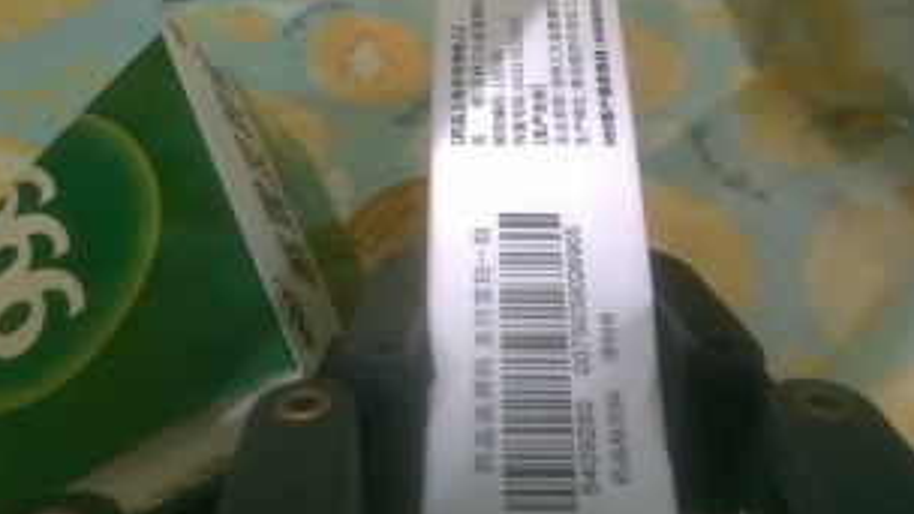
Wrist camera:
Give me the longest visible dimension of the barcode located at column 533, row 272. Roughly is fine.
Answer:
Approximately 0.04 metres.
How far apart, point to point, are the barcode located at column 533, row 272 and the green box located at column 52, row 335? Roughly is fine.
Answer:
Best guess: 0.08 metres.
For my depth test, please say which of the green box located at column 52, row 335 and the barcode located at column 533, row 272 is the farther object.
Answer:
The green box, I'd say.
